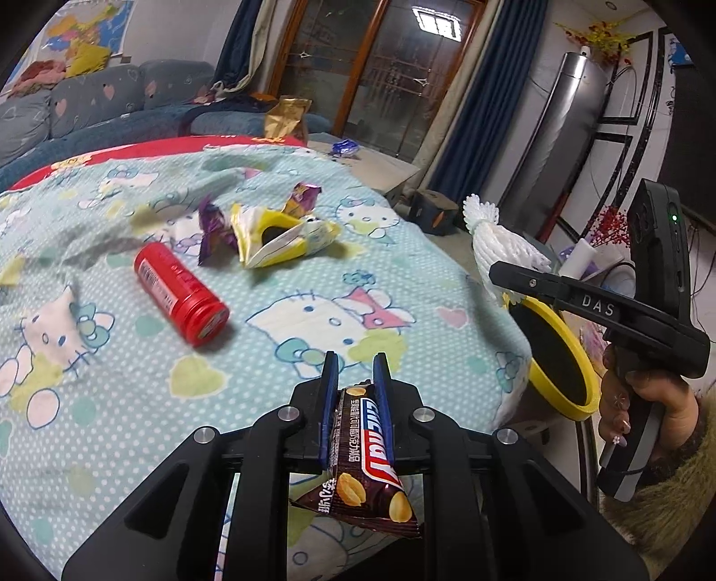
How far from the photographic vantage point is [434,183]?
76.52 inches

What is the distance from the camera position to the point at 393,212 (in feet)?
1.240

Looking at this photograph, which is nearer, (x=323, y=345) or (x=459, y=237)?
(x=323, y=345)

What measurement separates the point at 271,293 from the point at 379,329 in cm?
8.6

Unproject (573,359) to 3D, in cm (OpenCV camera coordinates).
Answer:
(43.0, 13.0, 41.0)

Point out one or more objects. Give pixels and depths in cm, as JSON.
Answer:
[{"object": "Hello Kitty sheet", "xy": [291, 278], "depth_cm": 22.1}, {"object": "brown candy bar wrapper", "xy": [364, 451], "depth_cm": 6.6}, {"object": "red bottle", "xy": [181, 293], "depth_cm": 14.6}, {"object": "purple wrapper", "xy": [215, 232], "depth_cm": 19.5}, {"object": "yellow wrapper", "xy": [281, 240], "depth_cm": 21.7}, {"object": "yellow bin", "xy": [568, 357], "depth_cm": 42.1}]

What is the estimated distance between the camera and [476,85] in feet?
4.598

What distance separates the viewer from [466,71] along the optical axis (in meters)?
1.362

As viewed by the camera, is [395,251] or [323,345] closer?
[323,345]

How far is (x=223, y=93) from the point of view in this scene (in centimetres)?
176.3

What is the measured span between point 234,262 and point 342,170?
291 millimetres

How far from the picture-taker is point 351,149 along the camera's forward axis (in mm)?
1168

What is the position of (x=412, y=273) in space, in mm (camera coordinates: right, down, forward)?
(57, -21, 277)

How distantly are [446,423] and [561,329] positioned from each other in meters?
0.542

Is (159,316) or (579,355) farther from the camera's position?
(579,355)

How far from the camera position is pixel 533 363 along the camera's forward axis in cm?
28.5

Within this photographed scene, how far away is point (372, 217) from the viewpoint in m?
0.350

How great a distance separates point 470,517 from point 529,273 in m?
0.164
